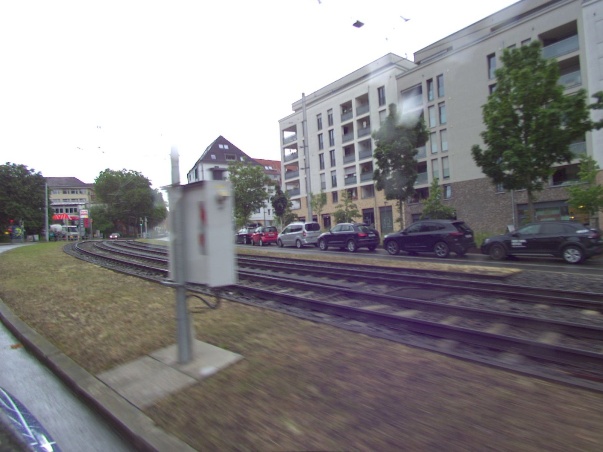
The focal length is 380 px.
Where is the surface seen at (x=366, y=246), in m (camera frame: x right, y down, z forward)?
(3.62, 1.10, 20.53)

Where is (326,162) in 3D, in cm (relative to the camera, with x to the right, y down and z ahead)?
(370, -890, 5427)

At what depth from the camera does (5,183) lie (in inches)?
2584

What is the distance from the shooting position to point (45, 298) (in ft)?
24.3

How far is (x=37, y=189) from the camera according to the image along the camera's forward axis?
6933 centimetres

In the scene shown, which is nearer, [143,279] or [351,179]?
[143,279]

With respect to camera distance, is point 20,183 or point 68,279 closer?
point 68,279

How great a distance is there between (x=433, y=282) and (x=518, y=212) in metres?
29.7

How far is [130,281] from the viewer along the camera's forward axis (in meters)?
9.14

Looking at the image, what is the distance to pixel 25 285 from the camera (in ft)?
30.7

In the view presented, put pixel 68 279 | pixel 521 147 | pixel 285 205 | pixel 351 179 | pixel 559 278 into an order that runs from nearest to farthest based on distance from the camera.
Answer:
pixel 559 278
pixel 68 279
pixel 521 147
pixel 285 205
pixel 351 179

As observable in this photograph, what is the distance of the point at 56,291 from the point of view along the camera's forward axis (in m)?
8.09

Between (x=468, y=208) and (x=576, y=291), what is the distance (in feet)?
105

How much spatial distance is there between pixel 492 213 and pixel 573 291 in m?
30.6

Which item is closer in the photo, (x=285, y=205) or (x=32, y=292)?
(x=32, y=292)

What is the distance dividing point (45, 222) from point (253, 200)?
1984 inches

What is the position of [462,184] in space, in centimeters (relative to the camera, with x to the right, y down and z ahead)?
(1661, -414, 3793)

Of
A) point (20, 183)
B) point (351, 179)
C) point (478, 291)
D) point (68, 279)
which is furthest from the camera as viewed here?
point (20, 183)

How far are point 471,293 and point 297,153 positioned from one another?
177 ft

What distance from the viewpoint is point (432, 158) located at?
40.5 meters

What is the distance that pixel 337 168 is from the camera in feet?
172

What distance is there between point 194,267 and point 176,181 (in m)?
11.4

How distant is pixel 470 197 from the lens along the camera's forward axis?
123 feet
